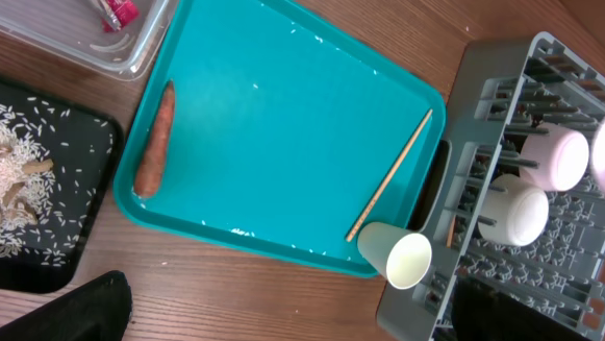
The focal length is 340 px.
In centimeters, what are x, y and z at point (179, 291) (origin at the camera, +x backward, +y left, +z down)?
(-41.5, 15.3, 15.0)

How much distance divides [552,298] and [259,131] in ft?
2.265

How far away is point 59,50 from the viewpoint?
31.2 centimetres

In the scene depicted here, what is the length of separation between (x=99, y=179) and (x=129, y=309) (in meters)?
0.308

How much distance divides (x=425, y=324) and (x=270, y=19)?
0.462 meters

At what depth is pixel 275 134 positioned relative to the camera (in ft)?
1.408

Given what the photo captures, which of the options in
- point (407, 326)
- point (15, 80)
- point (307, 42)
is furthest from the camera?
point (407, 326)

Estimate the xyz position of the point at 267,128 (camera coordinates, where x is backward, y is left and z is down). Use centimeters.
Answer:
(-42.3, 4.5, -5.2)

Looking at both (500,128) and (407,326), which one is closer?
(500,128)

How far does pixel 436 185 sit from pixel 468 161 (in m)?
0.057

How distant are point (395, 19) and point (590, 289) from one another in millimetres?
674

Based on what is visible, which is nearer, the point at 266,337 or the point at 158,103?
the point at 158,103

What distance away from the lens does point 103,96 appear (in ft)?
1.128

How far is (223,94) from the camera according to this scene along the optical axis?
15.45 inches

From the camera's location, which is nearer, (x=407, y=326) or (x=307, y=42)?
(x=307, y=42)

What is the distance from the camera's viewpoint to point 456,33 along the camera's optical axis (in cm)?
53.2

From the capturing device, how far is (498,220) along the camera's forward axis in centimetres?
52.2

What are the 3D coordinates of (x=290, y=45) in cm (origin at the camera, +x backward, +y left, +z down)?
(-41.7, 1.6, -15.4)

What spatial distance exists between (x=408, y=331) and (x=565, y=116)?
0.460m

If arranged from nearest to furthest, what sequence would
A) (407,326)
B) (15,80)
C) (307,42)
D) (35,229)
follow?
(15,80) < (35,229) < (307,42) < (407,326)

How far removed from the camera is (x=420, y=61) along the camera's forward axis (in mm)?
511

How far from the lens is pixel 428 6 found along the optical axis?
0.500 meters

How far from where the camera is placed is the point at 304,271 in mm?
489
